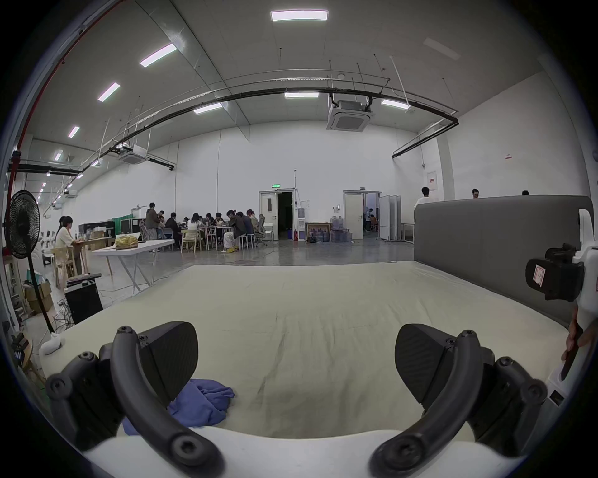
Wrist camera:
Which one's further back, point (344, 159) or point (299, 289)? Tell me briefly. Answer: Checking point (344, 159) against point (299, 289), the farther from the camera turns out to be point (344, 159).
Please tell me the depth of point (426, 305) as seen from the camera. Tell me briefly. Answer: The distance between the lens and point (426, 305) is 24.0 inches.
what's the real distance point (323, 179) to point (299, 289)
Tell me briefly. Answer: The segment joining point (323, 179) and point (299, 289) has a length of 275.3 inches.
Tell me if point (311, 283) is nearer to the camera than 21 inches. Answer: no
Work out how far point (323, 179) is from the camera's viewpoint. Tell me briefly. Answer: The estimated depth of point (323, 179) from the camera is 284.1 inches.
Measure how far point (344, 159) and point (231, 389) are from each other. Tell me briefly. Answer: Point (344, 159) and point (231, 389) sit about 319.9 inches from each other.
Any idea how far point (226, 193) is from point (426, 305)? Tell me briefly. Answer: Between point (226, 193) and point (426, 305), the distance is 314.3 inches.
